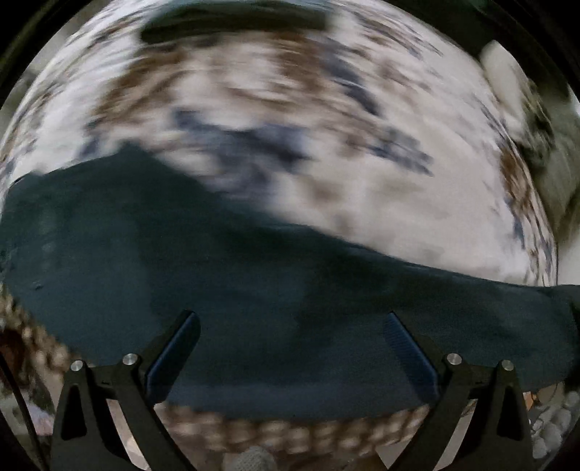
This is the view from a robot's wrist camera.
**Can you tell how far the spot at pixel <134, 167> is from the camera?
A) 167 mm B) 102 mm C) 62 mm D) 274 mm**
A)

**Not the pixel distance, the real one: how far is the dark blue denim pants located at <254, 297> from the cream floral blanket located at <326, 127>?
A) 170 mm B) 341 mm**
A)

**Distance of the dark blue denim pants located at <254, 297> from the lens?
A) 172 mm B) 796 mm C) 478 mm D) 287 mm**
A)

**how far is it the spot at pixel <386, 303> to the spot at pixel <278, 155>
A) 165 mm B) 68 mm C) 106 mm D) 258 mm**
A)

**Tell me the distance between the spot at pixel <439, 213> and the spot at pixel <227, 259>.
A) 676 mm B) 383 mm C) 217 mm**
C)

**what depth is the cream floral blanket located at <326, 127> at
A) 190 mm B) 394 mm**
A)

**Depth of the spot at pixel <465, 307> from the viewer?
A) 189 mm B) 290 mm**
A)

